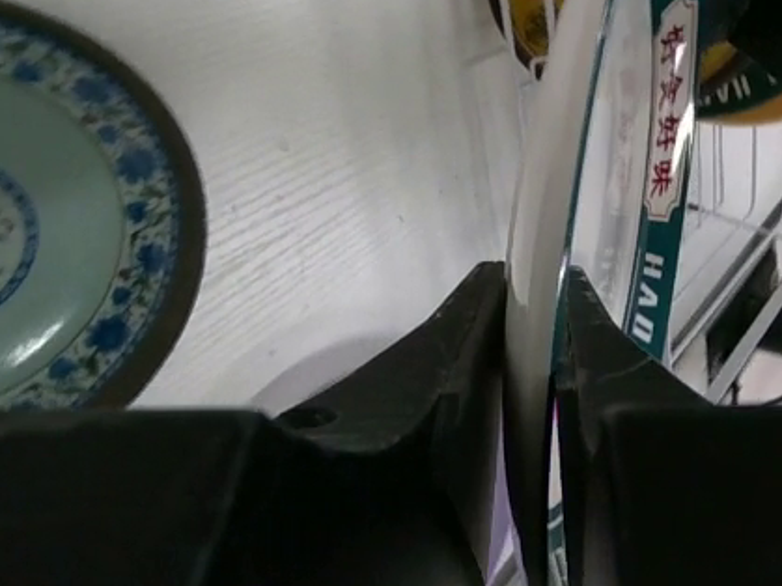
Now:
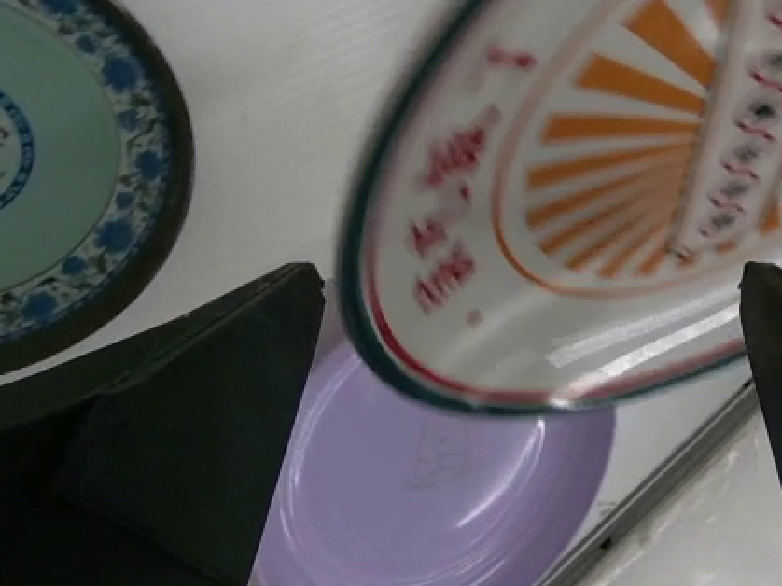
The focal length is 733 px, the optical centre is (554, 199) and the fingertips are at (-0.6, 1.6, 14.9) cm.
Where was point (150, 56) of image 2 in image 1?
[175, 148]
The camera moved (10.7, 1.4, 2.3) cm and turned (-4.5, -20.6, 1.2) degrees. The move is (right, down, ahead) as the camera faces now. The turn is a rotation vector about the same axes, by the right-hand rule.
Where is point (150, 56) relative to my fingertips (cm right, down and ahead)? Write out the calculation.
In image 1: (175, 148)
Lens distortion: small
Without the rotation = (175, 148) rotated by (4.5, 20.6, -1.2) degrees = (464, 102)
Disparity in x = 464 − 150 = 314 px
Pixels from centre = 464 − 554 = -90 px
Depth = (focal length × move right − pixels from centre × move ahead) / disparity = (733 × 10.7 − (-90) × 2.3) / 314 = (7843.1 − (-207)) / 314 = 8050.1 / 314 = 25.6 cm
Right of the camera ≈ -14.3 cm
Down from the camera ≈ -5.0 cm
From the fingertips = (right, down, depth) − fingertips = (-14.3, -5.0, 25.6) − (-0.6, 1.6, 14.9) = (-13.7, -6.6, 10.7) cm
Between the fingers? no
